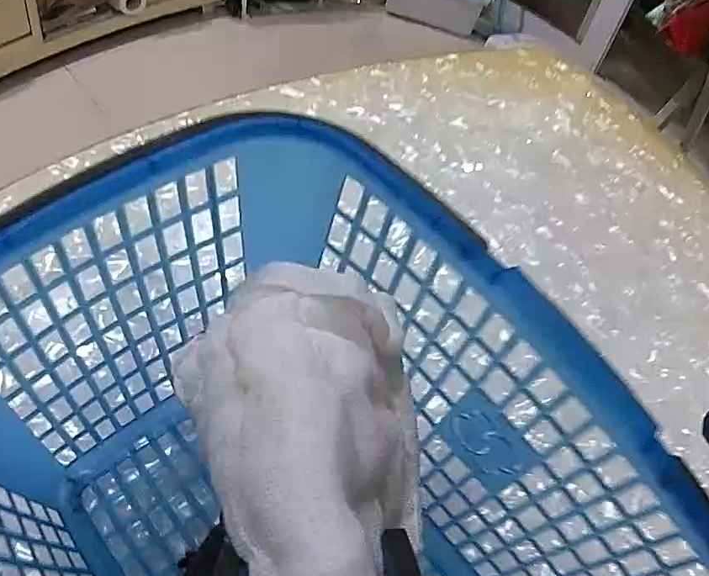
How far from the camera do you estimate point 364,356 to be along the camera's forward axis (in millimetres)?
116

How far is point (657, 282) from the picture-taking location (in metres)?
0.38

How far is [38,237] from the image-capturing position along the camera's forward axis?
13.1cm

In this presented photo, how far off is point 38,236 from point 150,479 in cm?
13.1

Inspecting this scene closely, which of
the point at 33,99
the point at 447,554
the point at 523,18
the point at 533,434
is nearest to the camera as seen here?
the point at 533,434

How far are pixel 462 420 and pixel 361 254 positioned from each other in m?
0.07

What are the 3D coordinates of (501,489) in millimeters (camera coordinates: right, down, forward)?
(57, 74, 179)

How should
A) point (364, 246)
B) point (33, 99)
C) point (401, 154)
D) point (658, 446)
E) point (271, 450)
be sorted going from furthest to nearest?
point (33, 99)
point (401, 154)
point (364, 246)
point (658, 446)
point (271, 450)

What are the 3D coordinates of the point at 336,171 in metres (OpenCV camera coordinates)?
(-0.006, -0.040, 0.175)

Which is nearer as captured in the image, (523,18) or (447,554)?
(447,554)

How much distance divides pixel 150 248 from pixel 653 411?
0.31m

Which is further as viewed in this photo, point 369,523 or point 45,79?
point 45,79

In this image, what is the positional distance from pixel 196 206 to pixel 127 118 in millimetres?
1080

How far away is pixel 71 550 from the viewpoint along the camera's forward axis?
0.548 feet

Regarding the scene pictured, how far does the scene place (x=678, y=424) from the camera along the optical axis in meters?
0.29

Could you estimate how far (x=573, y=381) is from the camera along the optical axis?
0.14m

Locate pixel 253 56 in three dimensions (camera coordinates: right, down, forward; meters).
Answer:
(-0.259, -0.654, 1.313)

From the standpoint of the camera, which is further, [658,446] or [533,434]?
[533,434]

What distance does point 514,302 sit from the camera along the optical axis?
0.14 m

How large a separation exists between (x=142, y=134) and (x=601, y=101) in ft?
1.73

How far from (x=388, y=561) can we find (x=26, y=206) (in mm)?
136

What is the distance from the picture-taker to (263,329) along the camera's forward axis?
4.27 inches

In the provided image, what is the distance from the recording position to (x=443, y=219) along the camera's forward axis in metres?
0.15
